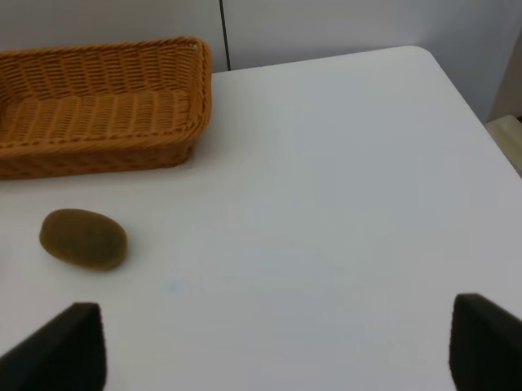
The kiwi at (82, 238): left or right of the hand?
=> left
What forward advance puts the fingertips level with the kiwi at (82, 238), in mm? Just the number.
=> 286
